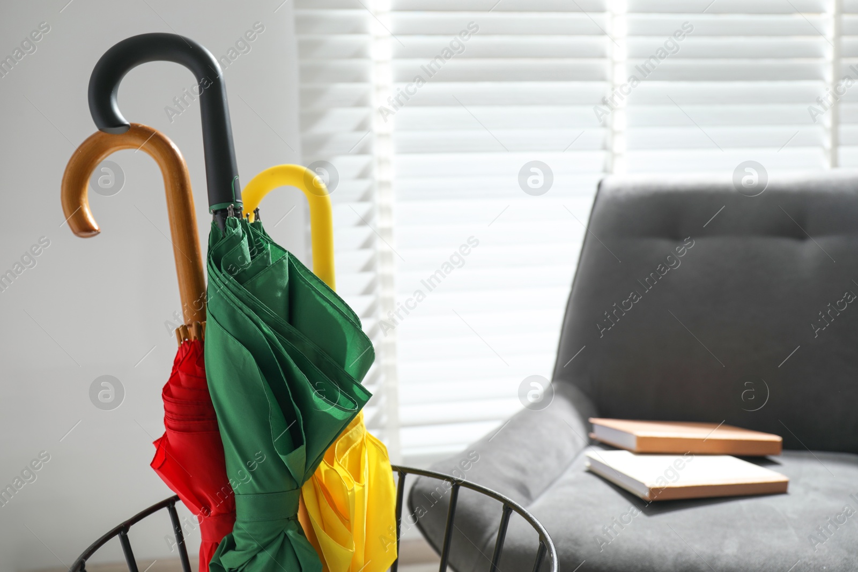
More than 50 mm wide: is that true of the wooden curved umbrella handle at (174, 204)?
Yep.

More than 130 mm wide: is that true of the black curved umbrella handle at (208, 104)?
Nope.

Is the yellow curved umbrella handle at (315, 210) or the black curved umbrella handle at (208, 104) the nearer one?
black curved umbrella handle

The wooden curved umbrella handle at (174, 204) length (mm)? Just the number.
168

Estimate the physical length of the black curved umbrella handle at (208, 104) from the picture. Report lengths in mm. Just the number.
157

